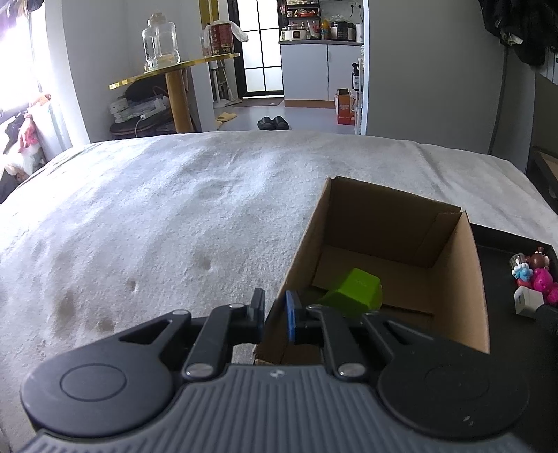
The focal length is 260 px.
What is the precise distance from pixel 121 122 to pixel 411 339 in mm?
1579

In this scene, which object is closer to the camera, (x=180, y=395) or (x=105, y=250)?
(x=180, y=395)

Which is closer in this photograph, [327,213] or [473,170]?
[327,213]

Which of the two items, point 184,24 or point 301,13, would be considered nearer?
point 184,24

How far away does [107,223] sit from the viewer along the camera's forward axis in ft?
1.25

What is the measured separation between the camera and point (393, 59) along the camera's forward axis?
1.03m

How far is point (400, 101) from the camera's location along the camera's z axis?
3.839 ft

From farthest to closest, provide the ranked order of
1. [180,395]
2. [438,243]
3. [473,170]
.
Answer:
[473,170], [438,243], [180,395]

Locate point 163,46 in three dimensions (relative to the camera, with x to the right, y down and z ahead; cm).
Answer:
(-34.4, -57.1, 59.6)

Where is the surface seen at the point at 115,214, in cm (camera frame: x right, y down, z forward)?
(-28.7, -3.0, 40.2)

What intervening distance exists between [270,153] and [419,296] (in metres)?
0.42

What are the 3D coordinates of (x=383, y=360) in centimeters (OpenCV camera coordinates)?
(3.2, 3.8, 6.5)

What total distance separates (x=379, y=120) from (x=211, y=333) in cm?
150.3

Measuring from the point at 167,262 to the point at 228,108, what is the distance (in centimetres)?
262.8

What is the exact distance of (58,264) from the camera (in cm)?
30.6

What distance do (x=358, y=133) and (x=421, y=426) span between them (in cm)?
179.8

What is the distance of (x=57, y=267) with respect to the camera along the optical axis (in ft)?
0.99

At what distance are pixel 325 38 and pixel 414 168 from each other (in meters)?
2.35

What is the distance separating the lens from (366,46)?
1.07 meters

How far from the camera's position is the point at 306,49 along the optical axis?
1958 mm

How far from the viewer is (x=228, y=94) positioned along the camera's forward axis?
8.929 feet

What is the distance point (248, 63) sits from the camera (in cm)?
255.1

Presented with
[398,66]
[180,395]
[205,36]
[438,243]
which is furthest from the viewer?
[398,66]
